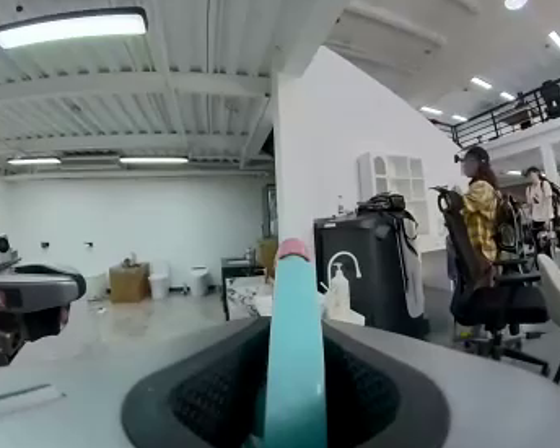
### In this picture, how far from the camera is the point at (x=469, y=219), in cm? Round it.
157

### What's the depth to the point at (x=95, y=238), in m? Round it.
4.63

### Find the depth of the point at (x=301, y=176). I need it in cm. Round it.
199

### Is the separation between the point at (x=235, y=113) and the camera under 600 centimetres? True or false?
true

